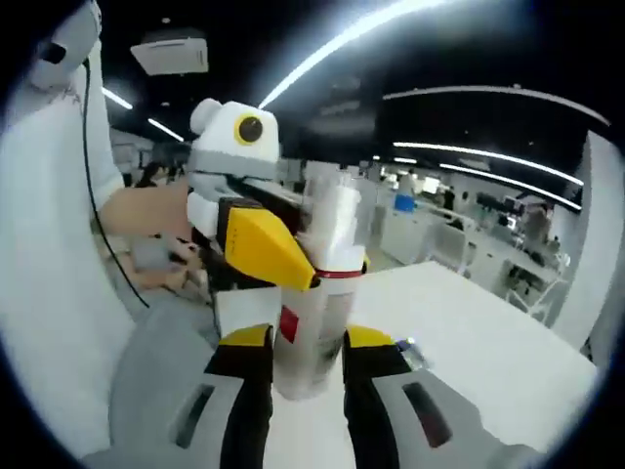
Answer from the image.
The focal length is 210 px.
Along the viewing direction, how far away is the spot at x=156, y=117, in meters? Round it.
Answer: 3.57
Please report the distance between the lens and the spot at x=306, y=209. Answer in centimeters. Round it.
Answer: 9
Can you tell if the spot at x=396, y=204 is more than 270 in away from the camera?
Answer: no
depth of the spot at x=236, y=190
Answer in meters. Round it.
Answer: 0.17
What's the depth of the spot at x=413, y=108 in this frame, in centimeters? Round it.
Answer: 300
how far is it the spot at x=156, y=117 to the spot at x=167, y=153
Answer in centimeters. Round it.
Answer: 111
